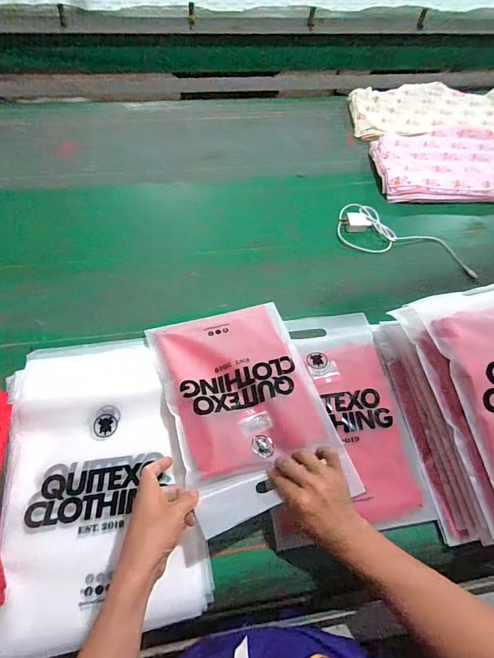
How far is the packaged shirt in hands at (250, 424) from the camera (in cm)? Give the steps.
Edges: (221, 314), (278, 505)
Actual span ≈ 31.3 cm
Apparent span = sqrt((278 - 221)^2 + (505 - 314)^2) = 199 px
Focal length ≈ 370 px
Distance = focal length * actual span / apparent span = 370 * 31.3 / 199 = 58.2 cm
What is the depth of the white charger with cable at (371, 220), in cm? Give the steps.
Edges: (337, 238), (475, 273)
Actual span ≈ 31.0 cm
Apparent span = sqrt((475 - 337)^2 + (273 - 238)^2) = 142 px
Distance = focal length * actual span / apparent span = 370 * 31.0 / 142 = 80.8 cm
